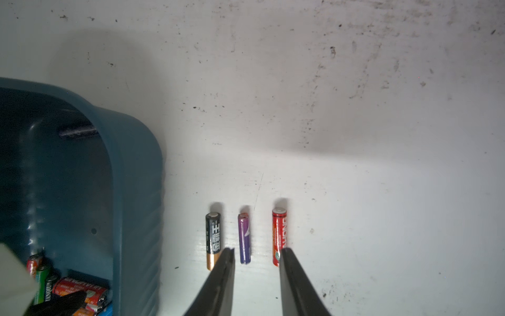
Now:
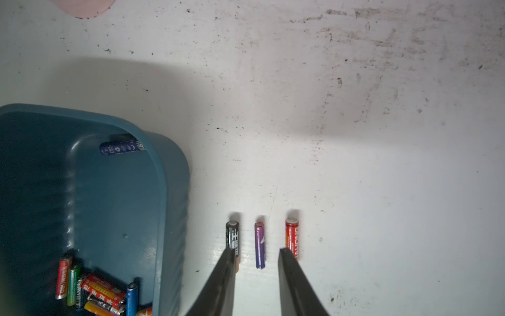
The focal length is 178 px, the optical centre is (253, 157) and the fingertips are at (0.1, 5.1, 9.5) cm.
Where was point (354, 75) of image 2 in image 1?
[349, 43]
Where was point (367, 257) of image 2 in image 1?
[362, 250]
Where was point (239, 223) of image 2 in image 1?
[221, 214]
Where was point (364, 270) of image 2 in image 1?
[360, 263]
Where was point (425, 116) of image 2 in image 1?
[429, 91]
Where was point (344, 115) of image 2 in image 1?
[338, 90]
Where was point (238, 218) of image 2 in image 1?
[220, 209]
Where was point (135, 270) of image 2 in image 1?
[108, 269]
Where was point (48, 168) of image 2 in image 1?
[2, 155]
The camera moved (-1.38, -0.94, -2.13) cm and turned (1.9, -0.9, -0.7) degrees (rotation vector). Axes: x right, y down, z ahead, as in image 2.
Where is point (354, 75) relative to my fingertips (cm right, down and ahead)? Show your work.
Match in image 1: (349, 43)
Lens distortion: small
Corrected for the turn = (349, 43) rotated by (-1.9, 0.9, 0.7) degrees = (352, 51)
Shift in y = 51 − 75 = -24 px
Pixels from centre = 51 − 157 = -106 px
Depth = (focal length × move down − pixels from centre × move ahead) ÷ shift = (178 × (-0.94) − (-106) × (-2.13)) ÷ (-24) = (-167.32 − 225.78) ÷ (-24) = -393.1 ÷ (-24) = 16.4 cm
Right of the camera ≈ 9.3 cm
Down from the camera ≈ -7.1 cm
Offset = (right, down, depth) − fingertips = (9.3, -7.1, 16.4) − (0.1, 5.1, 9.5) = (9.2, -12.2, 6.9) cm
Would the fingertips close on that exact spot? no
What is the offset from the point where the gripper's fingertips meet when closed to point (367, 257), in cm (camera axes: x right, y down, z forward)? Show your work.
Match in image 1: (362, 250)
Lens distortion: small
Corrected for the turn = (362, 250) rotated by (-1.9, 0.9, 0.7) degrees = (367, 260)
Shift in y = 260 − 257 = 3 px, too small to triangulate
Depth by eye ≈ 18.5 cm
Right of the camera ≈ 11.9 cm
Down from the camera ≈ 9.8 cm
Offset = (right, down, depth) − fingertips = (11.9, 9.8, 18.5) − (0.1, 5.1, 9.5) = (11.8, 4.7, 9.0) cm
Would the fingertips close on that exact spot? no
